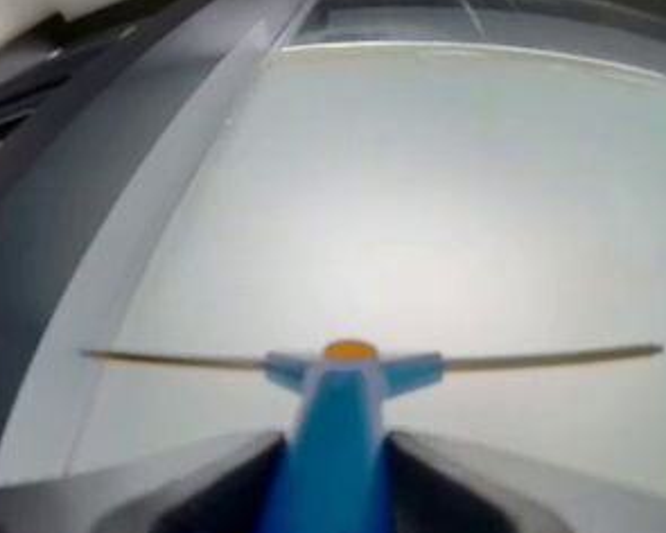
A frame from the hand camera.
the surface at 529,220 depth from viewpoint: 9.4 in
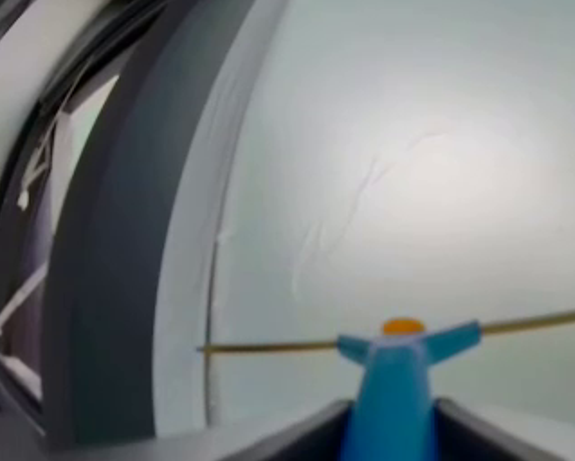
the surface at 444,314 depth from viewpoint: 6.0 in
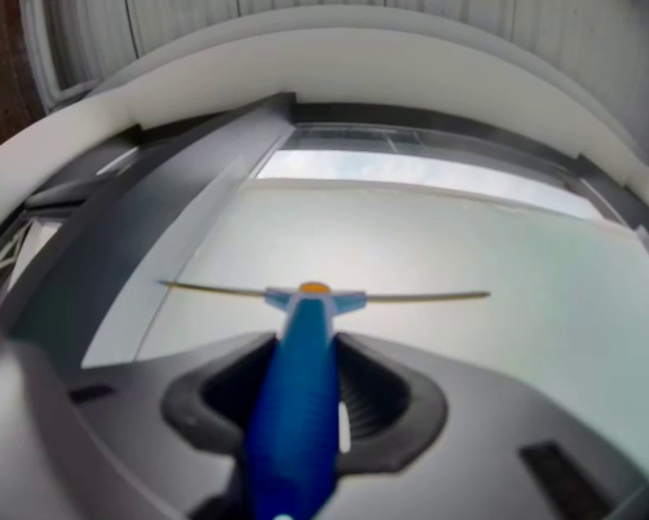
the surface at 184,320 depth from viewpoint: 6.9 in
